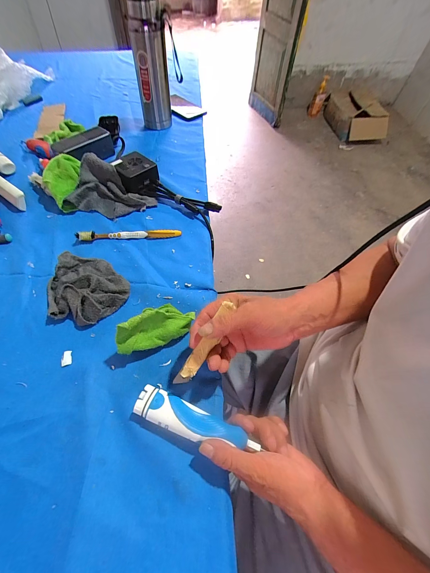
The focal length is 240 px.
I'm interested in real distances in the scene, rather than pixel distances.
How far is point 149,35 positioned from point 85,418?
75.3 centimetres

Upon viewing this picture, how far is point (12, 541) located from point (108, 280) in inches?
12.03

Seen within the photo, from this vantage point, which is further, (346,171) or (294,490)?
(346,171)

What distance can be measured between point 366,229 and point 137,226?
4.547 feet

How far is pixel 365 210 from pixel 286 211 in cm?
44.4

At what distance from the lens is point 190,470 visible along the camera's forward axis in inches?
9.53

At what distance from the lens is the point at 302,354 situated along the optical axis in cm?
38.9

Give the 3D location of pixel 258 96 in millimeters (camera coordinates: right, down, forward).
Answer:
(320, -1470, 2005)

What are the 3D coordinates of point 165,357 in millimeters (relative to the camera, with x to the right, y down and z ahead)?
(-69, 98, 311)

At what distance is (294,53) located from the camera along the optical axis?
1641mm

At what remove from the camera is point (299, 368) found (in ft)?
1.257

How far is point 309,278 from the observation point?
1217mm

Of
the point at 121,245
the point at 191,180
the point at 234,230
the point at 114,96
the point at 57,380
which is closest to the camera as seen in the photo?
the point at 57,380

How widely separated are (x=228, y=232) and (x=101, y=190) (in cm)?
92.7

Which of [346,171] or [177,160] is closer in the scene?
[177,160]

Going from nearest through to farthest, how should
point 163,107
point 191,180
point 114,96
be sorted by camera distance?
point 191,180, point 163,107, point 114,96

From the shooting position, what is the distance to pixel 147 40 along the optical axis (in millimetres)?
552

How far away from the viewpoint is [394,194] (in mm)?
1574

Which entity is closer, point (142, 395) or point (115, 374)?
point (142, 395)

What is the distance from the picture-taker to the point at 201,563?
20.5 cm

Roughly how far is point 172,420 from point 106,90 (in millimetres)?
1054

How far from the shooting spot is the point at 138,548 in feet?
0.669

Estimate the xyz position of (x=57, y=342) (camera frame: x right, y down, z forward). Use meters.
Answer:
(-0.222, 0.080, 0.312)
